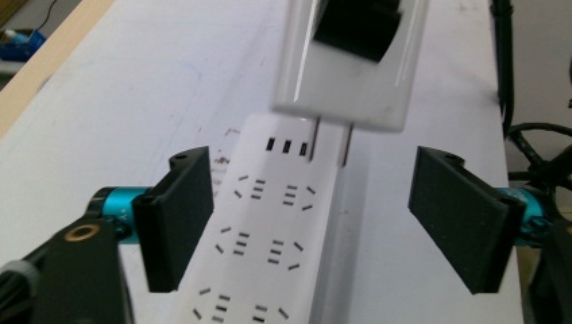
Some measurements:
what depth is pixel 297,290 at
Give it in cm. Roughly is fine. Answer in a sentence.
Pixel 297,290 appears at a camera distance of 19 centimetres.

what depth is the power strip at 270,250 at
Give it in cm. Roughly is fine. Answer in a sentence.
The power strip at 270,250 appears at a camera distance of 20 centimetres.

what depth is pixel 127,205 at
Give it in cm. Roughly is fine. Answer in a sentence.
Pixel 127,205 appears at a camera distance of 8 centimetres.

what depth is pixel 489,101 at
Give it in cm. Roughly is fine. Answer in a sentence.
Pixel 489,101 appears at a camera distance of 27 centimetres.

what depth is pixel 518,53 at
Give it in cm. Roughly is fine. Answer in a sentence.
Pixel 518,53 appears at a camera distance of 120 centimetres.

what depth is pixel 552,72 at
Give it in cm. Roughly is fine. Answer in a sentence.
Pixel 552,72 appears at a camera distance of 114 centimetres.

